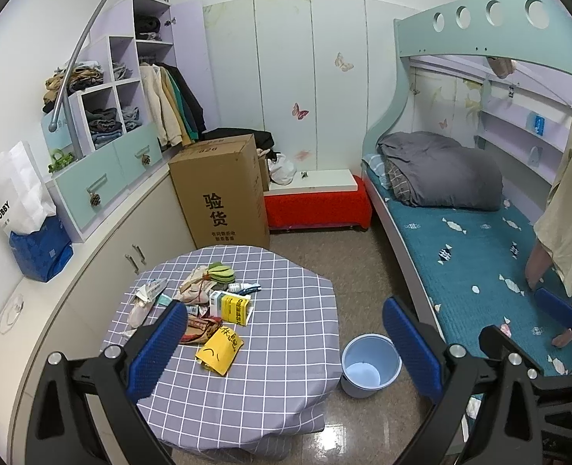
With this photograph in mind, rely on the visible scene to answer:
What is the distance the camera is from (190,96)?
1.38 metres

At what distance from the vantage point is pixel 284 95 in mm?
1558

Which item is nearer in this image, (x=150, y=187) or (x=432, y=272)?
(x=432, y=272)

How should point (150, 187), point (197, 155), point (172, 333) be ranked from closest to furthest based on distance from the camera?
point (172, 333)
point (150, 187)
point (197, 155)

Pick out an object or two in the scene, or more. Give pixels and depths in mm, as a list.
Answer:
- red bench (317, 206): 1698 mm
- teal mattress (476, 261): 896 mm
- grey checked cloth (266, 385): 382 mm
- yellow-and-white carton (230, 307): 496 mm
- yellow packet (219, 349): 407 mm
- pale blue bin (371, 366): 972 mm

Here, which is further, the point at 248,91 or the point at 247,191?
the point at 248,91

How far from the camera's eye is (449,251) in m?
0.98

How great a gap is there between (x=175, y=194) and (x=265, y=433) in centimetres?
128.4

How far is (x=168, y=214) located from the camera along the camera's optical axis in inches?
47.54

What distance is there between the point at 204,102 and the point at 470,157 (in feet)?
6.29

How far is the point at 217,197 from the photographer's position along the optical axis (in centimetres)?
127.7

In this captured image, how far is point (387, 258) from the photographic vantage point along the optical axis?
158.4 cm

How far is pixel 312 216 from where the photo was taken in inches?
68.71

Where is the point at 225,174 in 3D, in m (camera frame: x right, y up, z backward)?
(-0.312, 0.301, -1.189)

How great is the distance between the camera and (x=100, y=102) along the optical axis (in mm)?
785

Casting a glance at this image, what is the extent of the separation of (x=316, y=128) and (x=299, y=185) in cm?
48.1

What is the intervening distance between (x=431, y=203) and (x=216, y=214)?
1293 mm

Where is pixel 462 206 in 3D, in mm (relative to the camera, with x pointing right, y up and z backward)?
(1149, 169, -1239)
